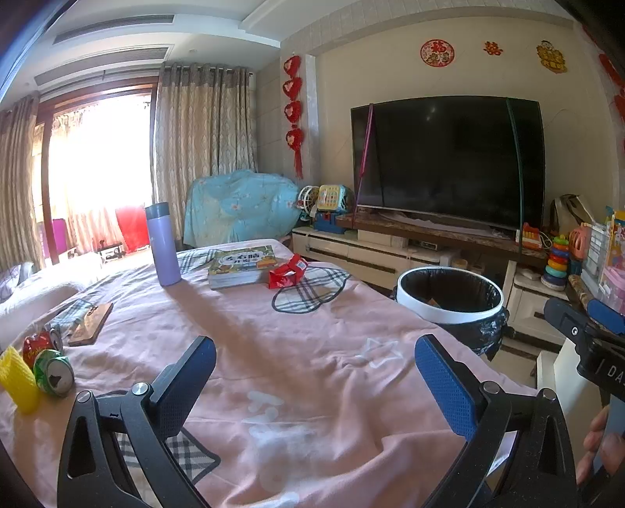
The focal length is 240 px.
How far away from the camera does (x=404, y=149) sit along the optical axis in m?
1.227

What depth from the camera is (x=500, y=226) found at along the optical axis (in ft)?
3.134

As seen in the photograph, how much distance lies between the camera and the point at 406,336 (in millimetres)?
295

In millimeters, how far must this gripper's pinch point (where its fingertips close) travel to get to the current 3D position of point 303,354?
167

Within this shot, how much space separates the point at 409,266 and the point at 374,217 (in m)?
0.432

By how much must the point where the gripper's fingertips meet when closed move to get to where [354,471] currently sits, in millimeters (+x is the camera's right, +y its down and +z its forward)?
(29, 119, 2)

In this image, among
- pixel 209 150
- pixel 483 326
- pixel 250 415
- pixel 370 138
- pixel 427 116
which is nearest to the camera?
pixel 250 415

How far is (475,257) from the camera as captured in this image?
1.080 meters

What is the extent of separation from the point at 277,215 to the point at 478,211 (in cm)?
136.4

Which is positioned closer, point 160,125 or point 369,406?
point 369,406

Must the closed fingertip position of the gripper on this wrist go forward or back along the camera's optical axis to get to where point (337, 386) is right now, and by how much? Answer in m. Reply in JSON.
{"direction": "forward", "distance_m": 0.097}

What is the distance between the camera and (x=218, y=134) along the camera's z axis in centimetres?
211.1

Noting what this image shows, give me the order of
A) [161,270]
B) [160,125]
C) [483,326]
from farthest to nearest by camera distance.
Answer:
[160,125], [161,270], [483,326]

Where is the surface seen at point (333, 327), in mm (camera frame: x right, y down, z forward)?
(24, 84, 331)

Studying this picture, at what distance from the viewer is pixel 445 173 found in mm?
1103

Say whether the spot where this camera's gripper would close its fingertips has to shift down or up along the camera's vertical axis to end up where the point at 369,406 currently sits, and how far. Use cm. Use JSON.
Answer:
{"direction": "down", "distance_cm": 9.7}

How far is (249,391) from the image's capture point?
8.70 inches

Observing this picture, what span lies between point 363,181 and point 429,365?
1549mm

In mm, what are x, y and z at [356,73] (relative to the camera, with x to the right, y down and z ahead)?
(302, -1471, 1370)

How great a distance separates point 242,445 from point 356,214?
152.4 cm

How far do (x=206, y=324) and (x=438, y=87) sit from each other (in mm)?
1633

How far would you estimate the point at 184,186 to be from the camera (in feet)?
6.738

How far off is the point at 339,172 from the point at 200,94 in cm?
172.3

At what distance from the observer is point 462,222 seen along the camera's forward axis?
3.716 ft

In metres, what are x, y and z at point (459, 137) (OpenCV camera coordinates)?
(0.749, -0.680, 0.956)

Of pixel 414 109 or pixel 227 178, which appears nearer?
pixel 414 109

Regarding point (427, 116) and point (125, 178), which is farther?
point (125, 178)
